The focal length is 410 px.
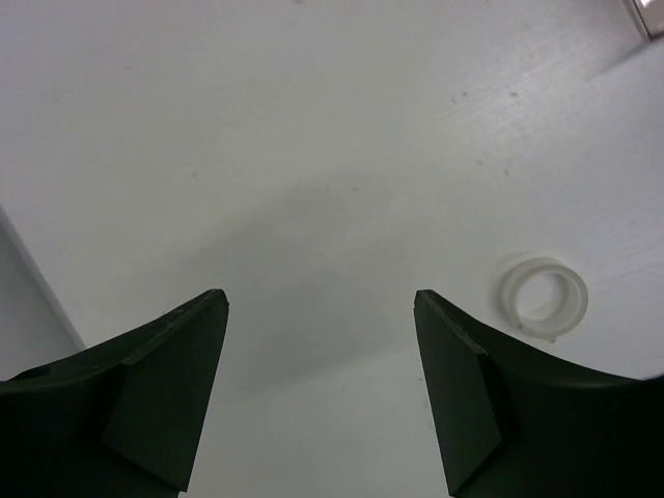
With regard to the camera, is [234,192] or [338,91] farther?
[234,192]

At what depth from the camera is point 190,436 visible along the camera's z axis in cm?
11.5

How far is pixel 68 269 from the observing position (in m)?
0.343

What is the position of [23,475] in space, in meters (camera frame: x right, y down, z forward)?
(-0.045, 0.032, 0.059)

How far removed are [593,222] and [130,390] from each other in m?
0.283

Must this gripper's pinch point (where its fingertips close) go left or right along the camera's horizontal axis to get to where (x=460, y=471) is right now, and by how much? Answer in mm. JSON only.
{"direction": "right", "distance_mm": 37}

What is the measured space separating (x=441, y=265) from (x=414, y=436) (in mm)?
142

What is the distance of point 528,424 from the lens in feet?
0.207

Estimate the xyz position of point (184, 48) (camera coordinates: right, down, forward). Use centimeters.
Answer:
(-10.7, -14.6, 28.4)

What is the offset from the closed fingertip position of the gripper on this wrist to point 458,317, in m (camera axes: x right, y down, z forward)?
(0.039, 0.001, -0.039)

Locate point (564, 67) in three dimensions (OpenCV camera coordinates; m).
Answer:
(0.142, -0.115, 0.247)

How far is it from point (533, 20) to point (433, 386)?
237mm

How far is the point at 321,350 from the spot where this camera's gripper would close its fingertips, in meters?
0.179

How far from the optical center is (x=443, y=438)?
11.4cm

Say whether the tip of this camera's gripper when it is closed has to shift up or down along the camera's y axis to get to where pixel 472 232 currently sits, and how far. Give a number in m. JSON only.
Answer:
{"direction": "up", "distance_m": 0.031}

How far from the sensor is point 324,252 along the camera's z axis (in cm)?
30.0

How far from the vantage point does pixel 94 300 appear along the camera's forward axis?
0.346 m

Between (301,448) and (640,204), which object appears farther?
(301,448)

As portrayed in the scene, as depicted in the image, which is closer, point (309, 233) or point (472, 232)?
point (472, 232)

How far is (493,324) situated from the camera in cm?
29.0

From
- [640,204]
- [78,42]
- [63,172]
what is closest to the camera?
[640,204]

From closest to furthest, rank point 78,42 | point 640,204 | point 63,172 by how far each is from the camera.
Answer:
point 640,204, point 78,42, point 63,172

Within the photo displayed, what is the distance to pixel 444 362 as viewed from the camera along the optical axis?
110mm

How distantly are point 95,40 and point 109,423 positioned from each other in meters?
0.319

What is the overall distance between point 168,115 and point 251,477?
31.2 centimetres

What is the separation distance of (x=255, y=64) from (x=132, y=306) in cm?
21.9

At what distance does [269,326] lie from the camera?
0.322 meters
